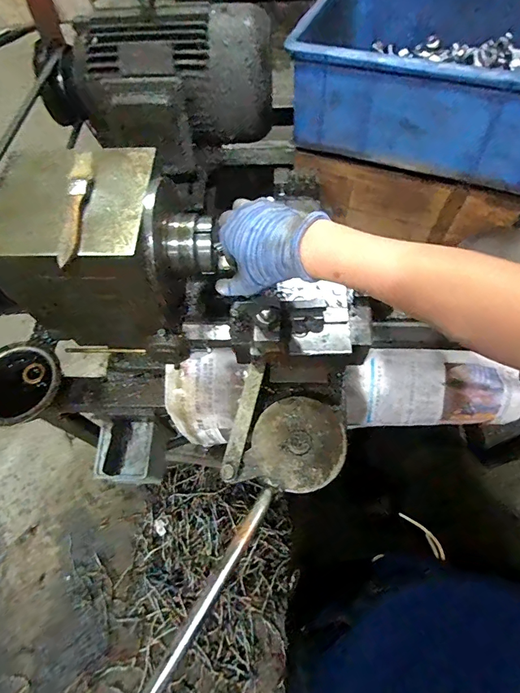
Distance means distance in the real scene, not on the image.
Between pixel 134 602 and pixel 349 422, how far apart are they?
3.104ft

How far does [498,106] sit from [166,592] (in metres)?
1.29

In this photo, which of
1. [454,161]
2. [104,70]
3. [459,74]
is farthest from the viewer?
[104,70]

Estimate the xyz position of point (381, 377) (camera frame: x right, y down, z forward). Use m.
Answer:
(0.184, 0.047, 0.603)

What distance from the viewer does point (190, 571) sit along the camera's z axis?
1.11 metres

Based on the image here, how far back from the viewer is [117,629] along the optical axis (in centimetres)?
112.2

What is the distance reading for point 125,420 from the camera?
0.67 meters

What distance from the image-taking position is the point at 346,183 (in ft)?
2.14

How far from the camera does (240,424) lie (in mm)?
433

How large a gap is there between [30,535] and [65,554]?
13.7 cm

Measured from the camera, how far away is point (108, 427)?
2.194 ft

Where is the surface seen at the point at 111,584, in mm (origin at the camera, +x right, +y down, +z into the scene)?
(-435, 697, 1168)

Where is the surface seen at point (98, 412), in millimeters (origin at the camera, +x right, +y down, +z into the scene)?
(-269, 111, 663)

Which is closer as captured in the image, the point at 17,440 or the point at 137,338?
the point at 137,338

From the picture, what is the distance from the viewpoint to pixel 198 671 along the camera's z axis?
1.04 m

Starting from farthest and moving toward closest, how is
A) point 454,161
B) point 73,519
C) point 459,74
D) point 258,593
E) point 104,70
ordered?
point 73,519, point 258,593, point 104,70, point 454,161, point 459,74

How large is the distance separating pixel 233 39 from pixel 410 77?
271mm

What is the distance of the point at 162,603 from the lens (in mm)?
1108

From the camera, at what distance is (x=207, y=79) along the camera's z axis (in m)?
0.60

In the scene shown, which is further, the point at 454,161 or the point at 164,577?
the point at 164,577

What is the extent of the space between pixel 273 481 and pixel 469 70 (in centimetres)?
51.0

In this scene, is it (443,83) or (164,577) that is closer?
(443,83)

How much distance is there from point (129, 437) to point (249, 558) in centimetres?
63.8
